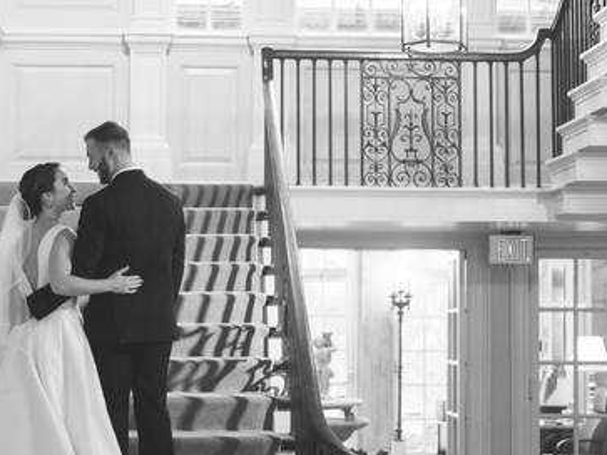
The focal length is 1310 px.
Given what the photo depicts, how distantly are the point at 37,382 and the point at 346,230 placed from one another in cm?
507

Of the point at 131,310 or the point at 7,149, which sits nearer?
the point at 131,310

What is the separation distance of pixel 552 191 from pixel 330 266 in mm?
4416

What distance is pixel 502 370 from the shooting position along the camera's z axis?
9.98m

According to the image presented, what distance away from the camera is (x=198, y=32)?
951 centimetres

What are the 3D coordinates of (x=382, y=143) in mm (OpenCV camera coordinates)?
(580, -625, 9808)

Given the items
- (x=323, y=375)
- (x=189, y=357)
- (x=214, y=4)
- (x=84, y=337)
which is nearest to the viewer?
(x=84, y=337)

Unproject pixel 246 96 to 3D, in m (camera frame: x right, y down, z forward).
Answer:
(-0.42, -0.95, 9.53)

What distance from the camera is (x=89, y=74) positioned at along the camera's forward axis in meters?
9.28

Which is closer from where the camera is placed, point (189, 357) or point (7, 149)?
point (189, 357)

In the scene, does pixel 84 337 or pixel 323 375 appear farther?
pixel 323 375

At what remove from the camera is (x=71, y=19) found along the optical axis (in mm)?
9337

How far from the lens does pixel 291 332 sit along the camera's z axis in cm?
602

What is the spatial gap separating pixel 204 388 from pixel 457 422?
374cm

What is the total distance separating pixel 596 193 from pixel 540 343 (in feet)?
6.46

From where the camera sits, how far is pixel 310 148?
1012 cm

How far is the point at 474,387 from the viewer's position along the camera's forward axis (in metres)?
9.94

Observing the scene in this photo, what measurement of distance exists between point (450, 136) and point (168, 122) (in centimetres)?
216

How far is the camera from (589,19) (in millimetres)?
8403

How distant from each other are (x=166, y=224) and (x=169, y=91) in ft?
13.9

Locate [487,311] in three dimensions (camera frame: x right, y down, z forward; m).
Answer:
(1.39, 0.64, 10.01)

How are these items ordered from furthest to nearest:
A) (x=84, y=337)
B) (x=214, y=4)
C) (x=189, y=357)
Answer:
1. (x=214, y=4)
2. (x=189, y=357)
3. (x=84, y=337)

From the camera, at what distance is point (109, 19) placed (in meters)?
9.38
